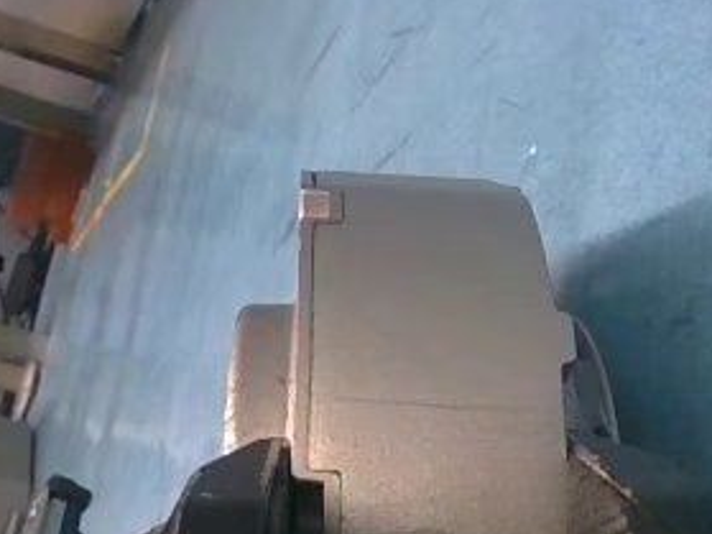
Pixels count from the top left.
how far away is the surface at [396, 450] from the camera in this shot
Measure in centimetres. 9.1 cm
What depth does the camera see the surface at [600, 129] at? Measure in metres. 0.173 m
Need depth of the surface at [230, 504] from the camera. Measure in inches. 3.1 in
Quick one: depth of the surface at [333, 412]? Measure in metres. 0.093 m
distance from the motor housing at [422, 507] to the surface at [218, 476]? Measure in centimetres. 1.8 cm
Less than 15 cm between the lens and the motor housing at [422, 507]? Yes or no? yes
